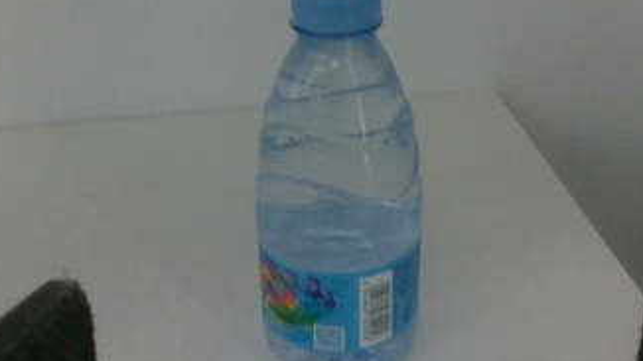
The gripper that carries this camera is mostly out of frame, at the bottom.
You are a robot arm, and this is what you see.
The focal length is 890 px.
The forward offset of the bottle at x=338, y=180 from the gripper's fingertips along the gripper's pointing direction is 0.188 metres.
